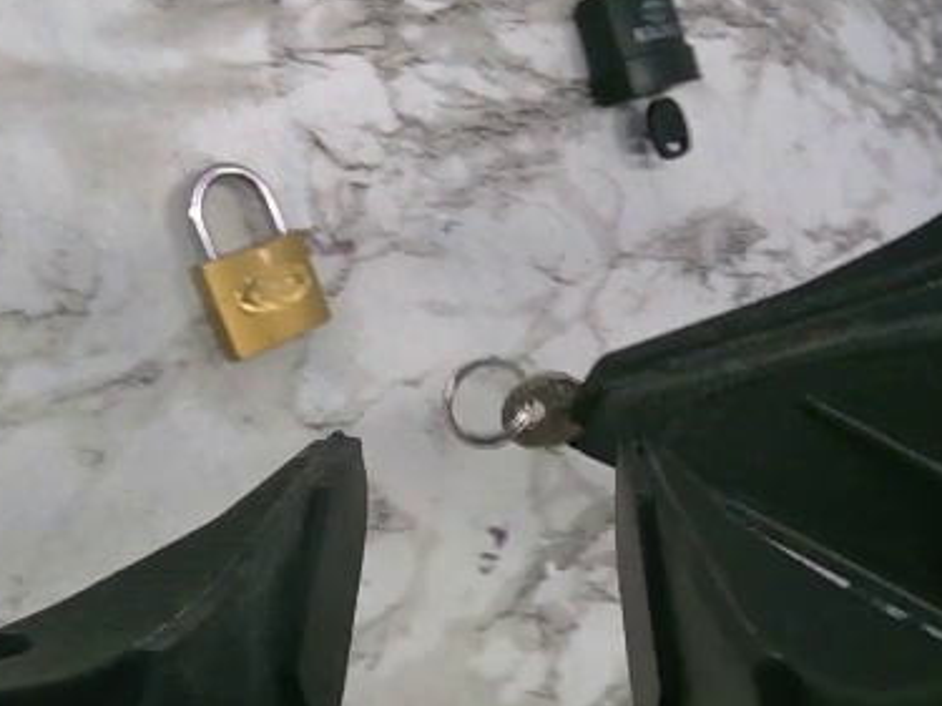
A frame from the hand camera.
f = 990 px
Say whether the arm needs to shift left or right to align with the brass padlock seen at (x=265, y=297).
left
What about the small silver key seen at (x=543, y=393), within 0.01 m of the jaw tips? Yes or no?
No
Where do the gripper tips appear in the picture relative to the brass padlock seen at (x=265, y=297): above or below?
Below
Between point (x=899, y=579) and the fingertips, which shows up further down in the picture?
Point (x=899, y=579)
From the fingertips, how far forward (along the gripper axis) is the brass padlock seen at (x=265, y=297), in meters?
0.124
